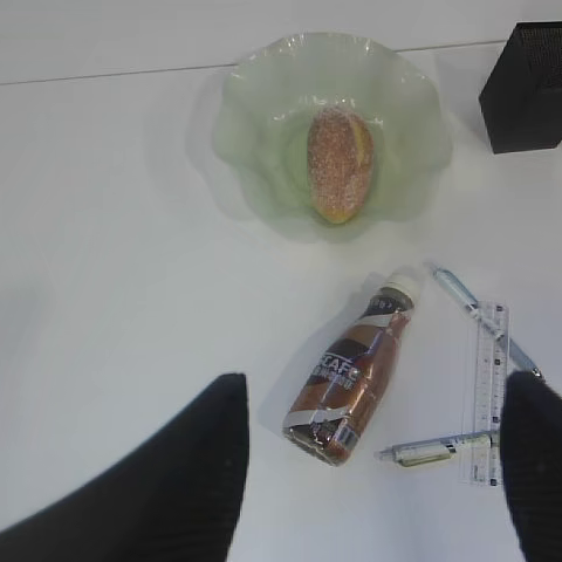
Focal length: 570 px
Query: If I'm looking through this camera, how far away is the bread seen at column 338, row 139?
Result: approximately 0.510 meters
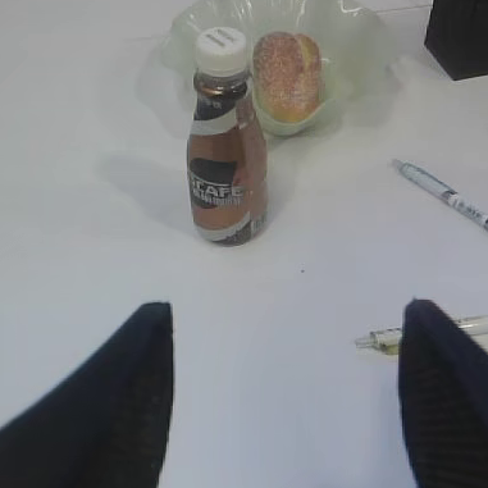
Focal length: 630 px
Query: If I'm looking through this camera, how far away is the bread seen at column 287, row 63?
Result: approximately 0.548 meters
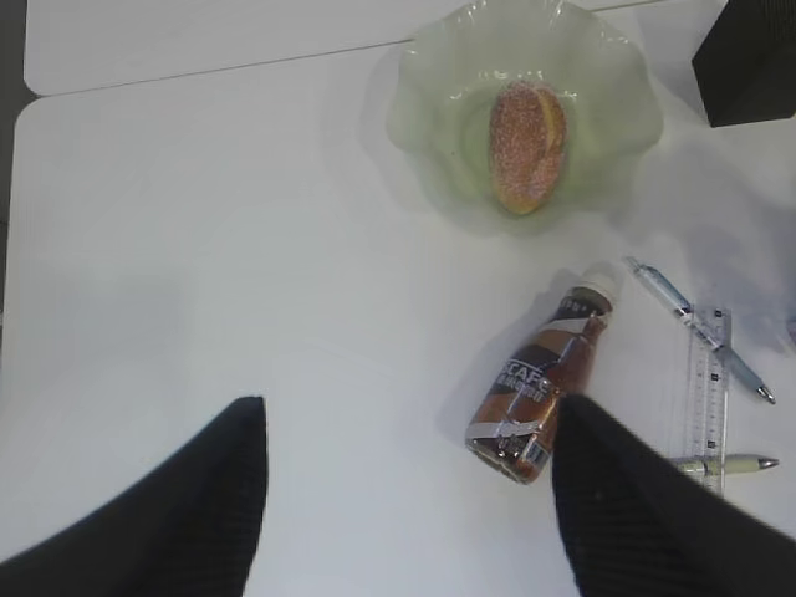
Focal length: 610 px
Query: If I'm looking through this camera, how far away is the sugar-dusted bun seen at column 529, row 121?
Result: approximately 0.480 meters
